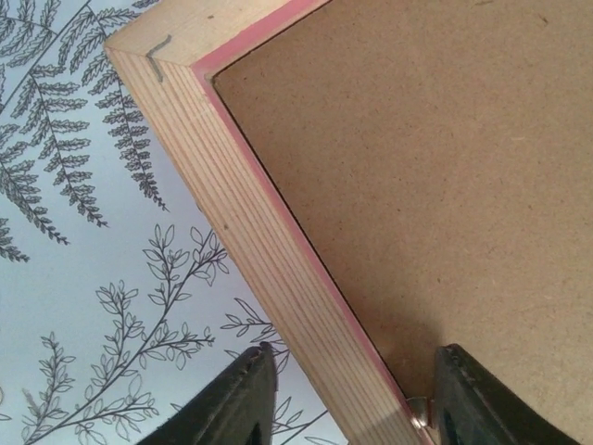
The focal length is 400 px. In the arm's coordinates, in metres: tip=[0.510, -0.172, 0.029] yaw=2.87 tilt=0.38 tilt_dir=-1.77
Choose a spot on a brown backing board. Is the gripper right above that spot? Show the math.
Brown backing board: at (493, 139)
Going straight down, the gripper lands at: (354, 359)
Offset right in the image ~ 0.036 m
Offset up in the image ~ 0.055 m
Image right, in the arm's axes = (cos(yaw), sin(yaw)) = (cos(2.87), sin(2.87)) = (-0.963, 0.268)
Image up, in the arm's axes = (-sin(yaw), cos(yaw)) = (-0.268, -0.963)
Move = offset right * image right + offset up * image up = 0.036 * (-0.963, 0.268) + 0.055 * (-0.268, -0.963) = (-0.049, -0.043) m
Target = tip + move = (0.510, -0.172) + (-0.049, -0.043) = (0.461, -0.215) m
Distance to move = sqrt((-0.049)**2 + (-0.043)**2) = 0.065 m
Lined up (within 0.02 m)? 0.065 >= 0.02, so no
